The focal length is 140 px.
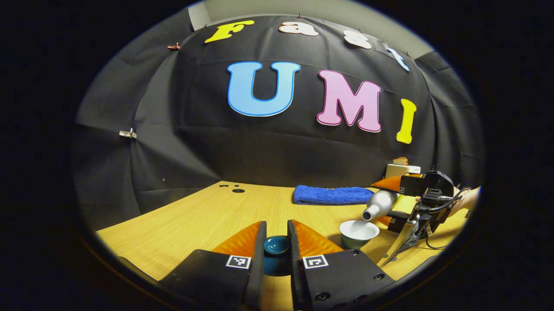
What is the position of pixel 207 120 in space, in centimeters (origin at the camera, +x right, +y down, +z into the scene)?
(-32.1, -19.3, 55.8)

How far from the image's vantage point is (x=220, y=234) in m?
0.214

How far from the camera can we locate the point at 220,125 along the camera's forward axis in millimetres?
568

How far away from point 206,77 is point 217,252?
2.448 feet

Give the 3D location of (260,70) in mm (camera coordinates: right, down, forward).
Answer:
(-75, -457, 509)

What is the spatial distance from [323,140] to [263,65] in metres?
0.491

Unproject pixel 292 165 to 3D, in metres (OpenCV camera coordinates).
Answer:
(0.073, 0.041, 0.616)

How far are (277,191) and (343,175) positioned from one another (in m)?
0.338

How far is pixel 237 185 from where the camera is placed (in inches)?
24.81

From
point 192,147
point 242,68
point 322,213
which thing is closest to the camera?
point 322,213

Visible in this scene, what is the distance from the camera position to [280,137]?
23.08 inches

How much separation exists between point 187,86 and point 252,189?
2.259 feet

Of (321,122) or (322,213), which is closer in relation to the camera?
(322,213)

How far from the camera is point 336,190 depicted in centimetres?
55.0

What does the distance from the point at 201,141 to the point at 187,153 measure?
107mm

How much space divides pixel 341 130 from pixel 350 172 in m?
0.241

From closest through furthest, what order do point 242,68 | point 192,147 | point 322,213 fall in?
point 322,213 → point 242,68 → point 192,147

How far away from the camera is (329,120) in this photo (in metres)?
0.563

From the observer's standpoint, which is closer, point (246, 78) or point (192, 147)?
point (246, 78)

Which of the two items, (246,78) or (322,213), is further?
(246,78)

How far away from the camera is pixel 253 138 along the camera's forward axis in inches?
23.18

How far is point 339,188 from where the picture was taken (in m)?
0.598

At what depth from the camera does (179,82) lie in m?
0.489
